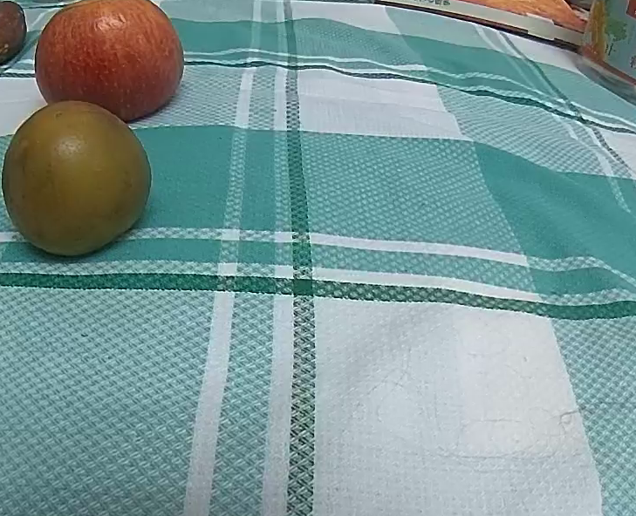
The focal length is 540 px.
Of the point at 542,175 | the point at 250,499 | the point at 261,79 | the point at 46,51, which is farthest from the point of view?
the point at 261,79

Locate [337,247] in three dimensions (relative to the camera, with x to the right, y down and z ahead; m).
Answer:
(0.006, -0.004, 0.175)

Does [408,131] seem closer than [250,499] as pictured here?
No

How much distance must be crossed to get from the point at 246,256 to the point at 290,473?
0.074 m

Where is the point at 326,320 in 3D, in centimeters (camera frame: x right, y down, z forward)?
(0.2, 1.7, 15.0)

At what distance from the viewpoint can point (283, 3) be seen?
40.3 centimetres

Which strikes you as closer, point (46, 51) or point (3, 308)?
point (3, 308)

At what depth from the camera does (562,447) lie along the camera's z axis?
0.127 metres

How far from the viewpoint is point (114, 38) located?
0.660 ft

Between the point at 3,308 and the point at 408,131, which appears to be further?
the point at 408,131

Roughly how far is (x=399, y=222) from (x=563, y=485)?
0.104 m

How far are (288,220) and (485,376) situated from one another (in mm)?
82

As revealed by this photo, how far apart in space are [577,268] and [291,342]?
114mm

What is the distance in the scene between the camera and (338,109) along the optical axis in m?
0.253

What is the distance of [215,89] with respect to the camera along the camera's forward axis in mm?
259

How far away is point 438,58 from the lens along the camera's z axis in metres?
0.331

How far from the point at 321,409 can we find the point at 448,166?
0.442ft

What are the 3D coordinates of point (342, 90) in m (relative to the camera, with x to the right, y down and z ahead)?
(0.014, -0.088, 0.271)

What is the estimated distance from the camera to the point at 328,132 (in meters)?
0.233

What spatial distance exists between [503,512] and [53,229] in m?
0.145

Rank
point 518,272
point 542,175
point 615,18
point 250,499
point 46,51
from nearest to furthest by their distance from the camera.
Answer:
point 250,499 < point 518,272 < point 46,51 < point 542,175 < point 615,18

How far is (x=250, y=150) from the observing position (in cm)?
21.6

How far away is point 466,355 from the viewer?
146 millimetres
